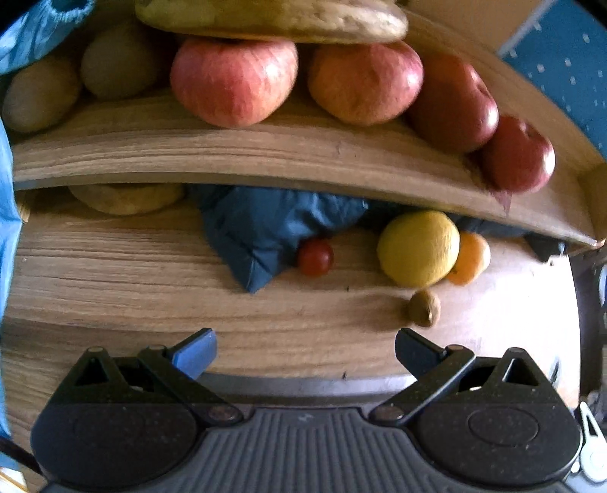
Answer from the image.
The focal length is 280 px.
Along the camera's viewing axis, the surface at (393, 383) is 17.2 centimetres out.
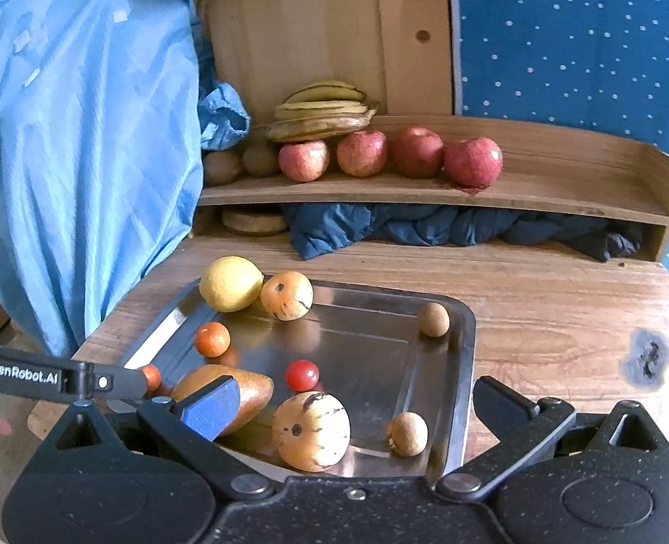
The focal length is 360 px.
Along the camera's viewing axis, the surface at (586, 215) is 34.0 centimetres out.
